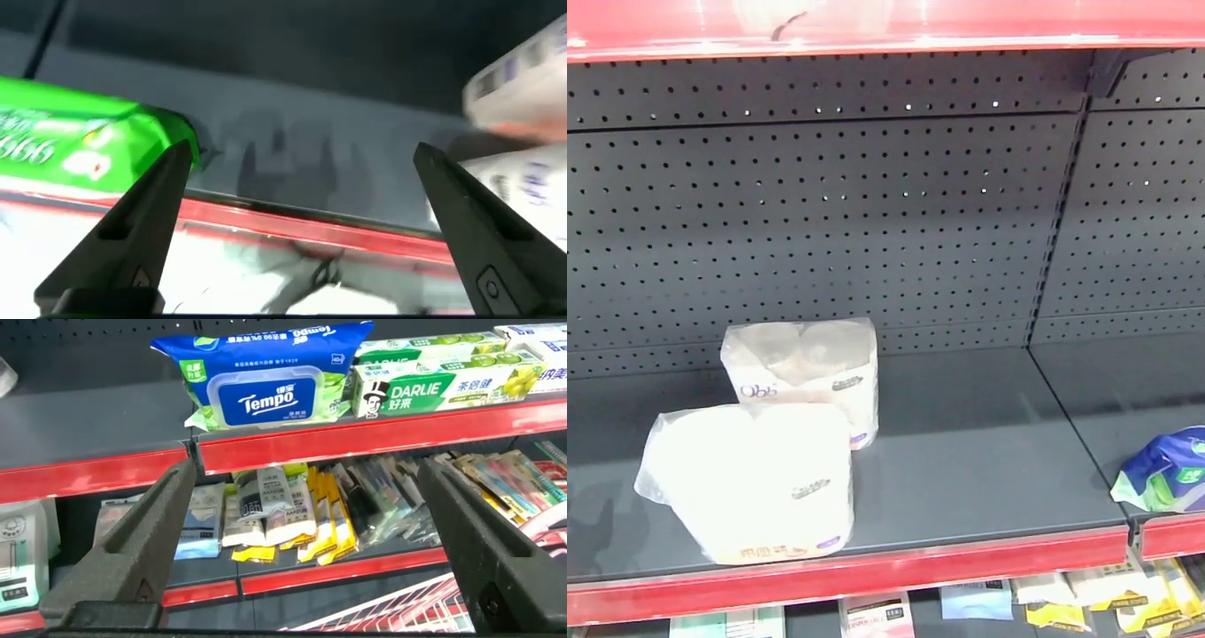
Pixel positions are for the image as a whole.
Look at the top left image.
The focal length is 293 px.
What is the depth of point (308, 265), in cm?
30.2
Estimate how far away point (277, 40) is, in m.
0.34
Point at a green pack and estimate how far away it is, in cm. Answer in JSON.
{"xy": [72, 145], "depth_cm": 19.0}
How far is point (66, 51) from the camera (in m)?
0.32
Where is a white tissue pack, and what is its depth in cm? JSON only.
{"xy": [523, 177], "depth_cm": 19.5}
